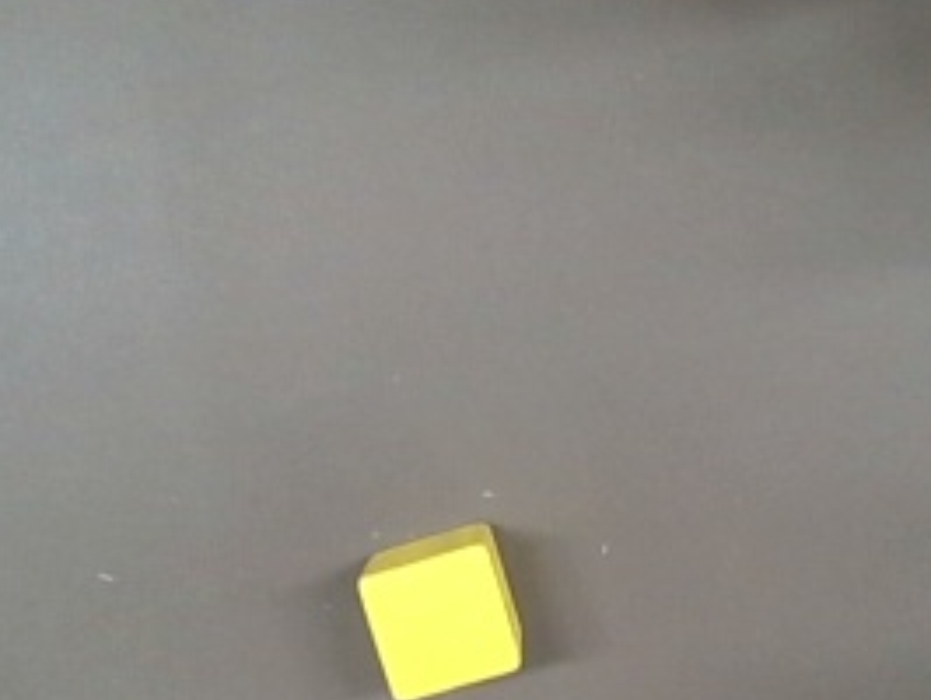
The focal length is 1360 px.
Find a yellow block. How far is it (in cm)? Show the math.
Location: (442, 603)
Edge pixels: (371, 633), (509, 594)
Apparent size = sqrt((509 - 371)^2 + (633 - 594)^2) = 143 px
Physical size ≈ 5.2 cm
Distance from the camera = focal length * physical size / apparent size = 1360 * 5.2 / 143 = 49.5 cm
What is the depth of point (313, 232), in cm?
52.1
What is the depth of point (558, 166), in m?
0.514
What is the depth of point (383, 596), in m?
0.488
